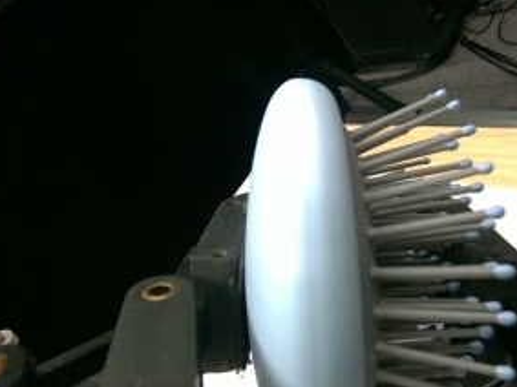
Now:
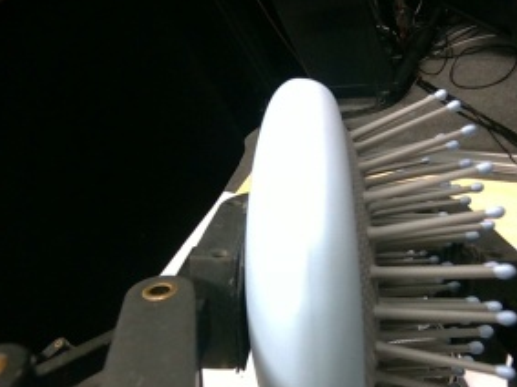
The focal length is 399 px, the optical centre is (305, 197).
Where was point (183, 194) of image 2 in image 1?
[222, 170]
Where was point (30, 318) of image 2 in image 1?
[84, 292]
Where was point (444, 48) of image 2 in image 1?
[491, 2]
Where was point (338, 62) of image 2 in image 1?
[375, 26]
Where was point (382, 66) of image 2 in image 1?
[423, 26]
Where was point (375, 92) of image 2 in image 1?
[415, 55]
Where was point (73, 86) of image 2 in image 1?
[110, 65]
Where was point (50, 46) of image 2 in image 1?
[85, 25]
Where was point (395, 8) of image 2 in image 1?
out of view
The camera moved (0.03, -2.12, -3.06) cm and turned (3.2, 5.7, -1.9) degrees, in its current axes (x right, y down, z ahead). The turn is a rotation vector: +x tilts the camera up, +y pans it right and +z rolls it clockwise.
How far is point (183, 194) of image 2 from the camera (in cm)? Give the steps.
Match in image 1: (222, 170)
Lens distortion: small
Corrected for the turn = (222, 170) rotated by (-3.2, -5.7, 1.9) degrees = (180, 188)
Parallax in y = 188 − 194 = -6 px, too small to triangulate
Depth ≈ 143.8 cm
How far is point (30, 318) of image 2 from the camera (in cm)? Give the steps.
Match in image 1: (84, 292)
Lens distortion: small
Corrected for the turn = (84, 292) rotated by (-3.2, -5.7, 1.9) degrees = (21, 314)
Parallax in x = 21 − 30 = -9 px, too small to triangulate
Depth ≈ 103.5 cm
